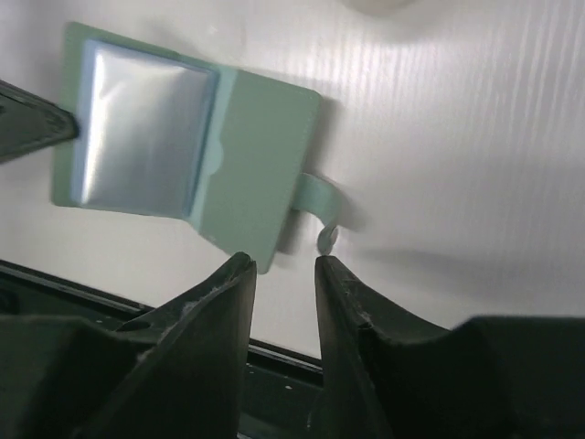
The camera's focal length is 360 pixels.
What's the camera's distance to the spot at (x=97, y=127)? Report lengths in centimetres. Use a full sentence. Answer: From the look of it, the spot at (x=97, y=127) is 19.9 cm from the camera.
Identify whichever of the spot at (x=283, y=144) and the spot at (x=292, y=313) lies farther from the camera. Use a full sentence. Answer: Ranking the spot at (x=283, y=144) and the spot at (x=292, y=313) by depth, the farther comes out as the spot at (x=292, y=313).
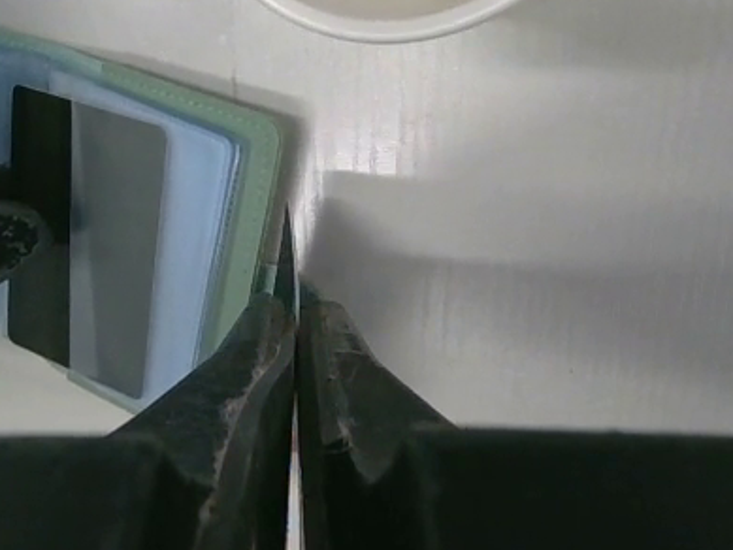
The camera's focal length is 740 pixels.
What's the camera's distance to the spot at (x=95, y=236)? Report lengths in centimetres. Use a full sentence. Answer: From the look of it, the spot at (x=95, y=236) is 21.4 cm from the camera.
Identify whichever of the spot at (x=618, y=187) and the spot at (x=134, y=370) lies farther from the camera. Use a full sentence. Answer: Ranking the spot at (x=618, y=187) and the spot at (x=134, y=370) by depth, the farther comes out as the spot at (x=134, y=370).
